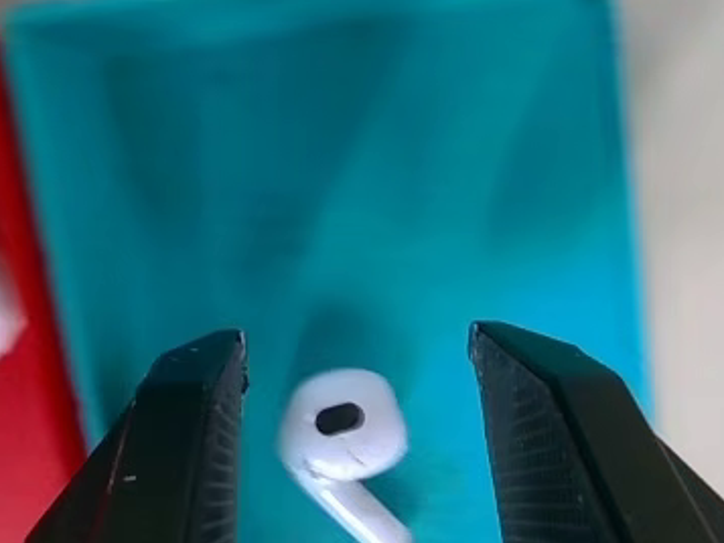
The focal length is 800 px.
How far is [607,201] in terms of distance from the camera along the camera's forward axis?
11.8cm

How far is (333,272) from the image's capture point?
11.9 cm

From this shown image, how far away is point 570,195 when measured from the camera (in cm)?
11.8

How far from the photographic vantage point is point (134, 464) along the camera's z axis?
0.068 metres

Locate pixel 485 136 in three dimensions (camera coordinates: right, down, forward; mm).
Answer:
(18, -19, 116)

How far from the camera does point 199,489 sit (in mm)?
67

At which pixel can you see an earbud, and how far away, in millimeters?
(343, 436), 111 millimeters

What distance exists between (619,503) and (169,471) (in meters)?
0.037

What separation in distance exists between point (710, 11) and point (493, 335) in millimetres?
64

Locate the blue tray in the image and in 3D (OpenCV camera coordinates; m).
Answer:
[534, 163], at (0.025, -0.016, 0.117)

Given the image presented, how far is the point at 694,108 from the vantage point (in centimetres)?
12.1

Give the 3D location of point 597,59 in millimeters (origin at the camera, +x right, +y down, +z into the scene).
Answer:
(33, -30, 116)

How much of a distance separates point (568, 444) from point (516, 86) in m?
0.061

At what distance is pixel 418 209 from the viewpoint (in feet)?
0.386

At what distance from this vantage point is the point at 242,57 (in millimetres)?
112

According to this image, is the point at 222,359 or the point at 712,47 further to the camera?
the point at 712,47

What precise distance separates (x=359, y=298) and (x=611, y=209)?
3.9 cm

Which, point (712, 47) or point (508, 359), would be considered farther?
point (712, 47)
